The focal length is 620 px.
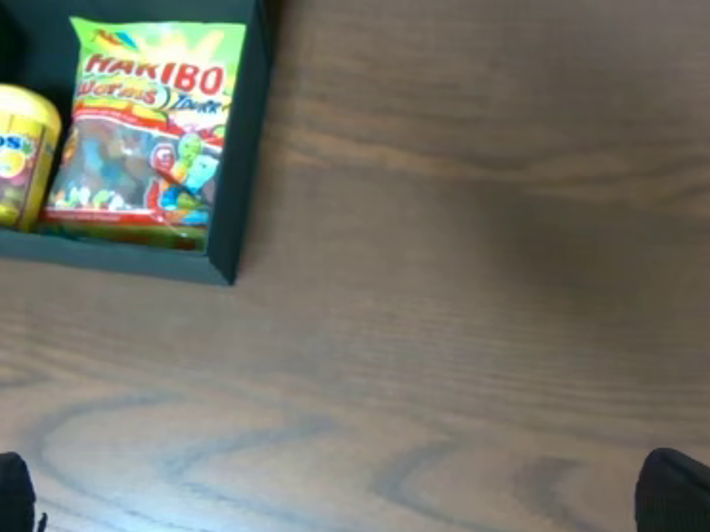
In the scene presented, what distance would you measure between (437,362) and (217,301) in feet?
0.51

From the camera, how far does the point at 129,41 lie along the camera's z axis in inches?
17.42

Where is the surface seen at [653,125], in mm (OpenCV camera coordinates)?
(220, -104, 468)

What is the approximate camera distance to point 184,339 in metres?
0.42

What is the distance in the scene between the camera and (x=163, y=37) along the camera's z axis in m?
0.44

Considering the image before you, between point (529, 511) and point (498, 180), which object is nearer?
point (529, 511)

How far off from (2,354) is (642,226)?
1.495 feet

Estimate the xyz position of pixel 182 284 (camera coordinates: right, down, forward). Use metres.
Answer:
(-0.121, 0.013, 0.430)

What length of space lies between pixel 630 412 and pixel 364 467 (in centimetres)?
17.9

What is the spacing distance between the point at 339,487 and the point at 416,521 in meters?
0.05

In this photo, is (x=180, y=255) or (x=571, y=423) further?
(x=571, y=423)

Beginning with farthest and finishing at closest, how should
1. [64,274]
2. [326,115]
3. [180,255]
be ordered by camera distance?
1. [326,115]
2. [64,274]
3. [180,255]

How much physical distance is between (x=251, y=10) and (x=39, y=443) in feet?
1.03

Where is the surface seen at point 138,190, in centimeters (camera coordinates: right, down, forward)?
(-14.8, -5.2, 41.8)

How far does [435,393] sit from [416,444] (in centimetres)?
3.6

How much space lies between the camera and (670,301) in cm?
43.6

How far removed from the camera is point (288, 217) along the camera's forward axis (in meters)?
0.44

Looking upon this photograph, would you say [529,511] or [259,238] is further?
[259,238]

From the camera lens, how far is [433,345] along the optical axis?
0.42 m

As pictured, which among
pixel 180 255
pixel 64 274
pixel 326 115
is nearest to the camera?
pixel 180 255

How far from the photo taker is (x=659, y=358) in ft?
1.40

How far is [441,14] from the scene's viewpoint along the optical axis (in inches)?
19.22

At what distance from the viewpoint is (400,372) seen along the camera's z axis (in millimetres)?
419
